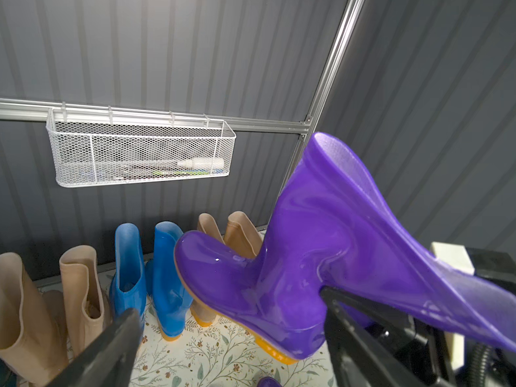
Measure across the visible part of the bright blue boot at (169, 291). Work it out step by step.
Actual span ≈ 29.0 cm
Edges: (159, 223), (176, 339)
Span in pixels = sqrt((176 - 159)^2 + (339 - 223)^2) = 117 px
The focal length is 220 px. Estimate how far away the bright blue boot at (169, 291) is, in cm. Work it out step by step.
Distance from the camera = focal length * actual span / span in pixels = 220 * 29.0 / 117 = 54.5 cm
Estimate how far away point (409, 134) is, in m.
0.582
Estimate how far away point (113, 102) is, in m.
0.498
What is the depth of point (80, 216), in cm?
61.1
